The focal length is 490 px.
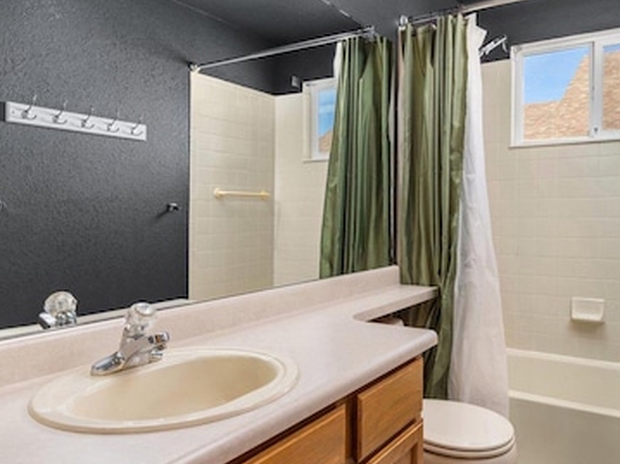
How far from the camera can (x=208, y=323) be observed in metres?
1.48

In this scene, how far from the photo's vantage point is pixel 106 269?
132cm

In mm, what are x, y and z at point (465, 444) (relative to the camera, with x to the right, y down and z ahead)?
(501, 681, 1496)

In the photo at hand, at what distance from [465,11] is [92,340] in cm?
206

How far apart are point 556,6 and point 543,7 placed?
73 millimetres

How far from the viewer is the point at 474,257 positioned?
2.08m

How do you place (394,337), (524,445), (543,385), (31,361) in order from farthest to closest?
(543,385), (524,445), (394,337), (31,361)

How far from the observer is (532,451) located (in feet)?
6.61

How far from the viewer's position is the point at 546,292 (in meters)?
2.58

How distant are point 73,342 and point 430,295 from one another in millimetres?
1433

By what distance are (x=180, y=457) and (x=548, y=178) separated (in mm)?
2479

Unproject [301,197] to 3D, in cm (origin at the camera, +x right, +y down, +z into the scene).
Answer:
(-2, -13, 195)

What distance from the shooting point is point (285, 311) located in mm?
1752

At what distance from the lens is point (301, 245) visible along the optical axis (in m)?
1.92

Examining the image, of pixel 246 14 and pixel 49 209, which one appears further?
pixel 246 14

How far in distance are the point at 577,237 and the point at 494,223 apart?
1.55ft

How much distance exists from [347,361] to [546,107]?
218 cm

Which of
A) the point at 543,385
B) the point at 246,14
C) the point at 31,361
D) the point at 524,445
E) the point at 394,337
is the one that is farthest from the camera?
the point at 543,385

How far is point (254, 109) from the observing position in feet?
5.68

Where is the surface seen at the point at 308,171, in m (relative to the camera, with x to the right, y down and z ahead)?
(0.01, -0.24, 1.96)

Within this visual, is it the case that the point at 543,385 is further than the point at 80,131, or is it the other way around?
the point at 543,385

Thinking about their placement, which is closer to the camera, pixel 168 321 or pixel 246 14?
pixel 168 321

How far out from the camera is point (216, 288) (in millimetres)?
1567
